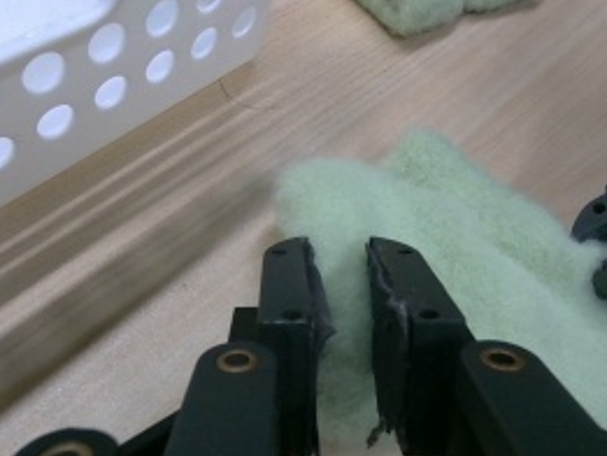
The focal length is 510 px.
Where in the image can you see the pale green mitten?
(489, 268)

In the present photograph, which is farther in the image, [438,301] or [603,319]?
[603,319]

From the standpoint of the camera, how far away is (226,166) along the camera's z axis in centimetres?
14.5

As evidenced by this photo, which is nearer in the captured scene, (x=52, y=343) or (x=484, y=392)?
(x=484, y=392)

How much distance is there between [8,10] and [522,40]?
0.190 meters

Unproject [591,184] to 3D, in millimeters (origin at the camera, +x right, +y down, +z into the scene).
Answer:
(102, -15, 180)

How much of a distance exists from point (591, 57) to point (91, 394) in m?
0.230

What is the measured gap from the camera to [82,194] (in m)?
0.130

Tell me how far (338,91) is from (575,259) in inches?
3.54

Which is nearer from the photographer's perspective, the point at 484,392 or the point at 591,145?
the point at 484,392

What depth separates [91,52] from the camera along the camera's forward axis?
105 millimetres

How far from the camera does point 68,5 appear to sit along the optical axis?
160 mm

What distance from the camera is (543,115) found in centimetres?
19.2

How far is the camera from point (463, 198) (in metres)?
0.128

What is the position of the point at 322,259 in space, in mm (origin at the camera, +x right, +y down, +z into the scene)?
(4, 6, 98)

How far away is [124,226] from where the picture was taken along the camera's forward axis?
0.129 metres

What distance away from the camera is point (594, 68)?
0.706 feet
